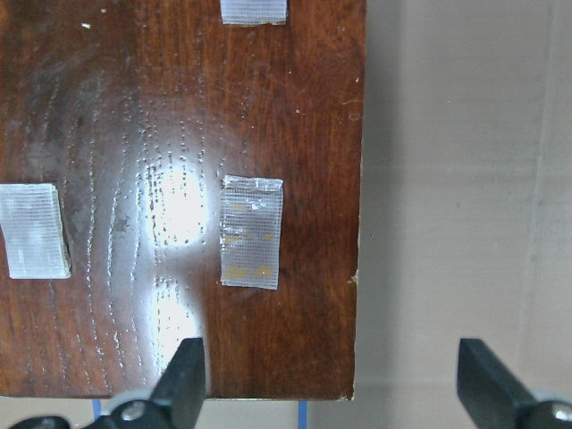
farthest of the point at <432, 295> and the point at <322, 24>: point at <432, 295>
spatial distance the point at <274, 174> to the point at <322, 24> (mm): 80
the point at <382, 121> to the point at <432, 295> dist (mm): 193
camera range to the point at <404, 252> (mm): 439
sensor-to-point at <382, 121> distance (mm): 410
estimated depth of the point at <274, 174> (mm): 225
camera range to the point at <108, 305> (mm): 242
